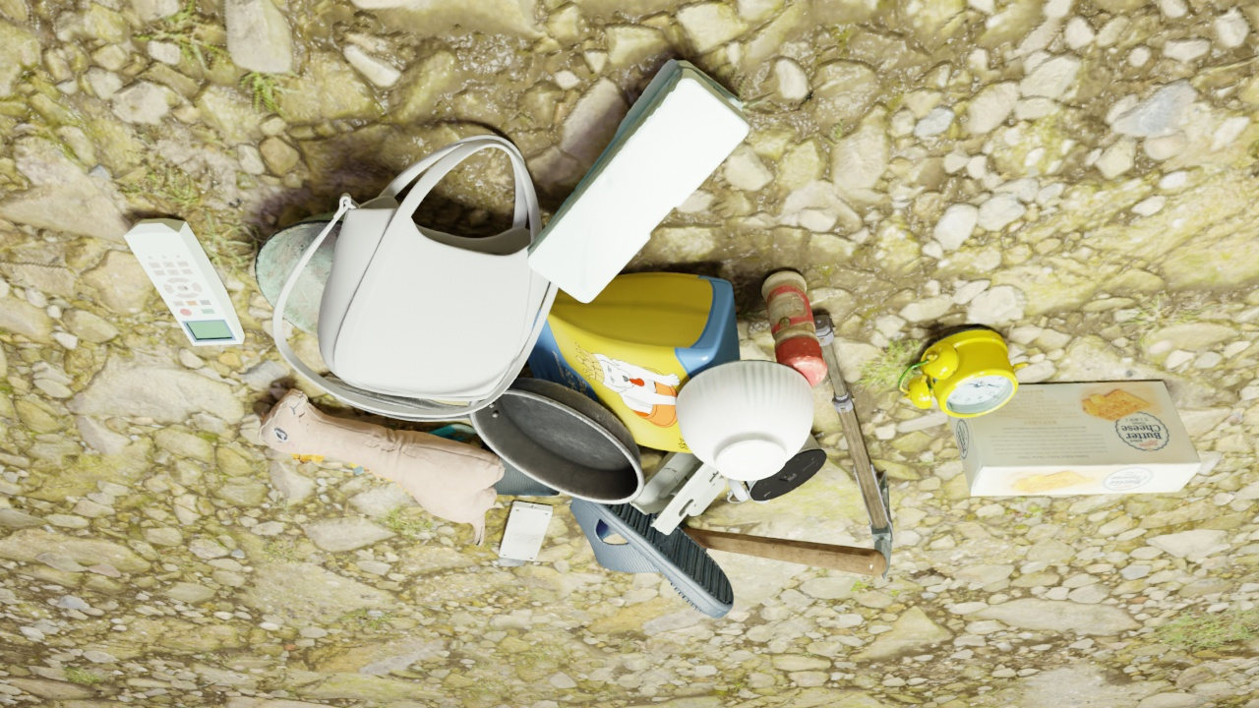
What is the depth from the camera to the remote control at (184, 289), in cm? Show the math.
Edge pixels: (147, 218), (228, 344)
Real size across the line of sight ≈ 13.6 cm
Apparent size = sqrt((228 - 147)^2 + (344 - 218)^2) = 150 px
Focal length ≈ 900 px
Distance from the camera = focal length * real size / apparent size = 900 * 13.6 / 150 = 81.6 cm
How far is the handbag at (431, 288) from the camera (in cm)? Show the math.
Edge pixels: (454, 142), (454, 419)
Real size across the line of sight ≈ 22.0 cm
Apparent size = 419 - 142 = 277 px
Distance from the camera = focal length * real size / apparent size = 900 * 22.0 / 277 = 71.5 cm
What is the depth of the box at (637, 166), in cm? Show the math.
Edge pixels: (717, 83), (561, 290)
Real size across the line of sight ≈ 19.8 cm
Apparent size = sqrt((717 - 561)^2 + (290 - 83)^2) = 259 px
Distance from the camera = focal length * real size / apparent size = 900 * 19.8 / 259 = 68.8 cm
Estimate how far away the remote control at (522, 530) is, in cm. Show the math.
Edge pixels: (533, 503), (517, 560)
Real size across the line of sight ≈ 7.7 cm
Apparent size = sqrt((533 - 517)^2 + (560 - 503)^2) = 59 px
Distance from the camera = focal length * real size / apparent size = 900 * 7.7 / 59 = 117.5 cm
